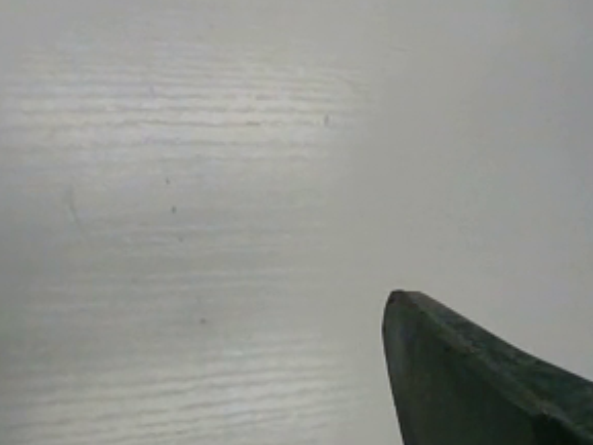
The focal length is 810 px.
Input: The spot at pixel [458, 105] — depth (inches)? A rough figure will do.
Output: Estimated at 12in.
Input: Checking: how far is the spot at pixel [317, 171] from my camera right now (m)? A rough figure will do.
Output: It's 0.26m away.
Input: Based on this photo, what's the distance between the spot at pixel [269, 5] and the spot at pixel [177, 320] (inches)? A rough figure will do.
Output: Looks like 4in.
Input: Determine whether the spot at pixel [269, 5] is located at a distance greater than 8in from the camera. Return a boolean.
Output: True
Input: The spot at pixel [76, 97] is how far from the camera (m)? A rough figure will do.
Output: Approximately 0.22m.
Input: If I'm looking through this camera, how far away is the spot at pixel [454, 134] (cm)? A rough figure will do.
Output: 29cm from the camera.
